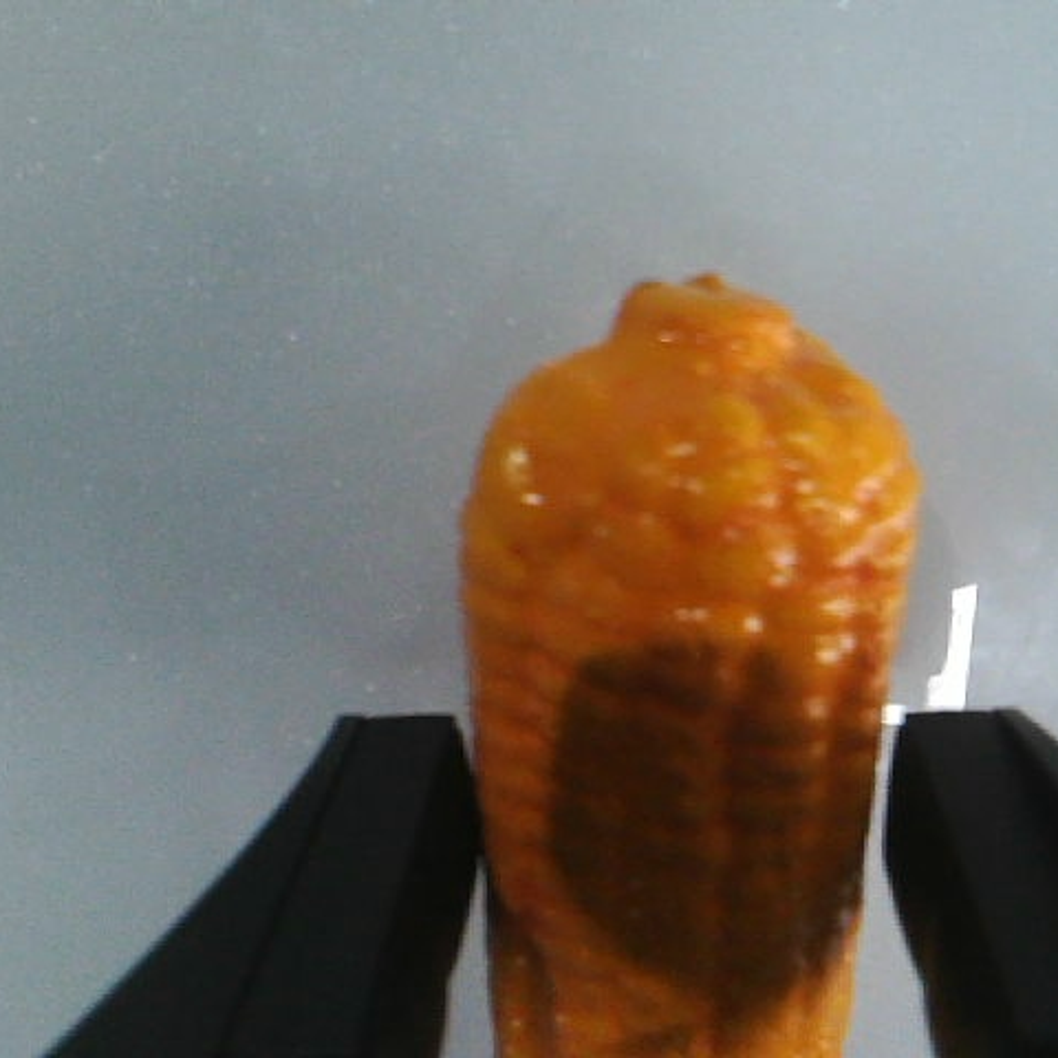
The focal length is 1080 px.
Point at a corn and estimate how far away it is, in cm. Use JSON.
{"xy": [688, 527], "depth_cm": 8.8}
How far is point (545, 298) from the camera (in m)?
0.130
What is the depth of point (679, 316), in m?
0.094
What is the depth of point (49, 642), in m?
0.141
